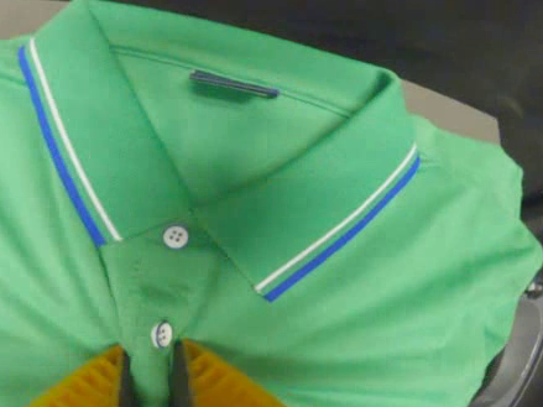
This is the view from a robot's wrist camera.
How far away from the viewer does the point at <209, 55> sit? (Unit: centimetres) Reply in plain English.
Estimated at 17.6 cm.
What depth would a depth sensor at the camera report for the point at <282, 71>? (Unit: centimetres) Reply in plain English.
About 18.3 cm.
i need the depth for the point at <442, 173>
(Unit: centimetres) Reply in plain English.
Close to 19.5 cm.
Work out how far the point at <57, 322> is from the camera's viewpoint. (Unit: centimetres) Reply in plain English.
Maybe 12.9 cm.
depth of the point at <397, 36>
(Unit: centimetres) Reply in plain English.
The depth is 63.5 cm.
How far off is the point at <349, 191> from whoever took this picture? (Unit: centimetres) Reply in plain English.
Depth: 16.9 cm.
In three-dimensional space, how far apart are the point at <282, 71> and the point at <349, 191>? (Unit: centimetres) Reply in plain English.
Estimated: 7.3 cm.
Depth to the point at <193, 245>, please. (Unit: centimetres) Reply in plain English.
15.1 cm, roughly.
